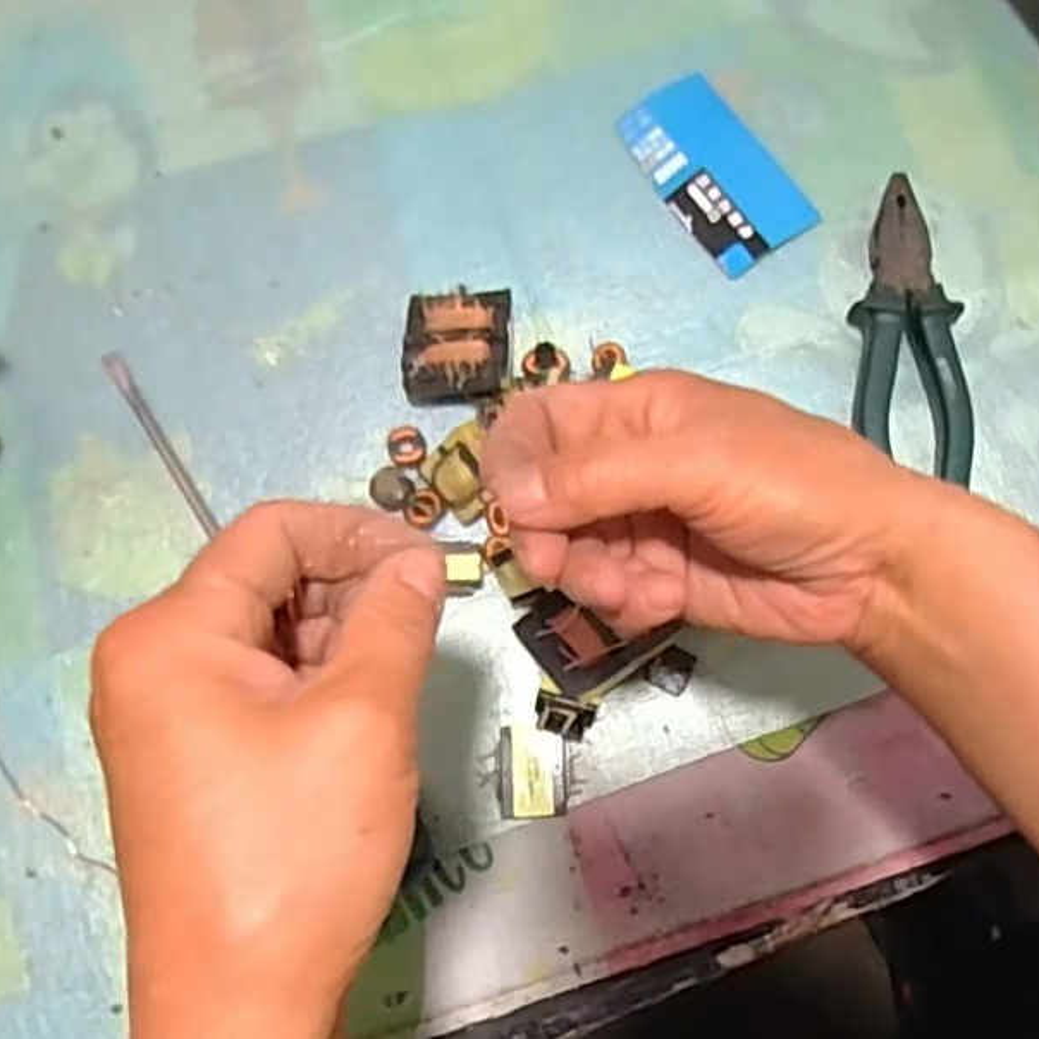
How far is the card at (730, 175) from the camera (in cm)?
52.0
